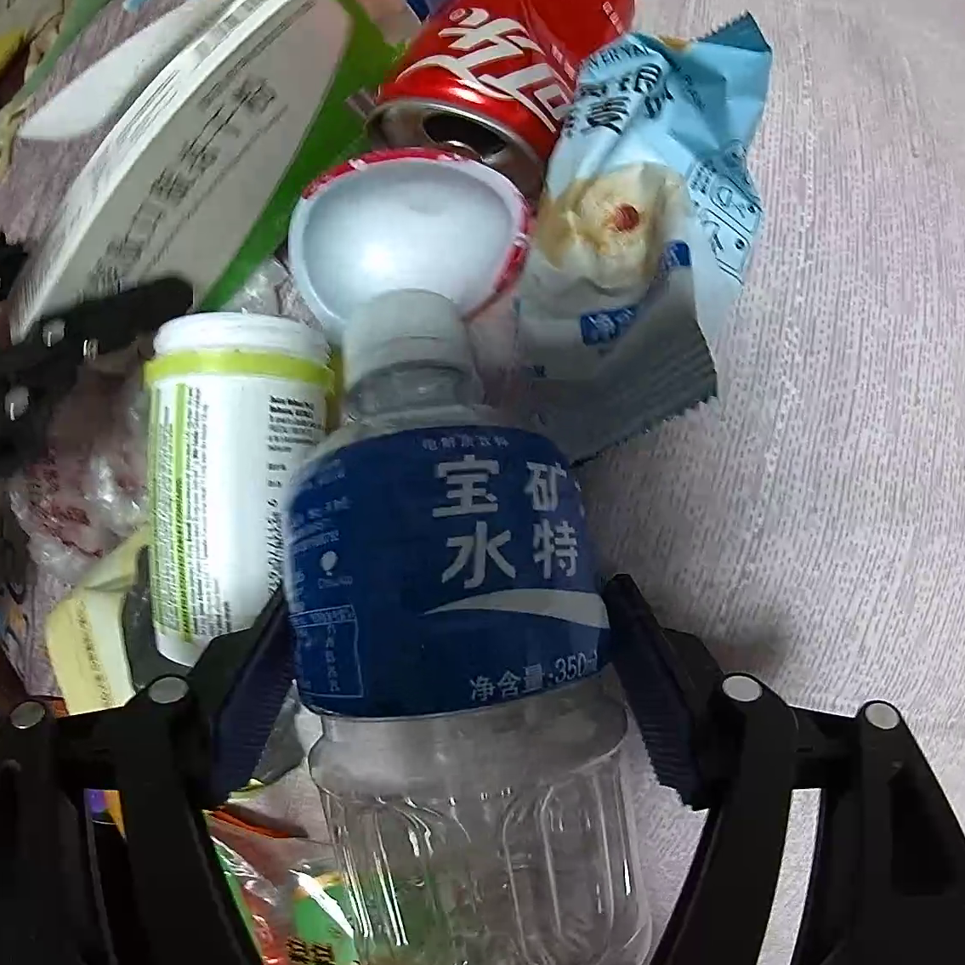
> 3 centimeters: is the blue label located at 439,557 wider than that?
Yes
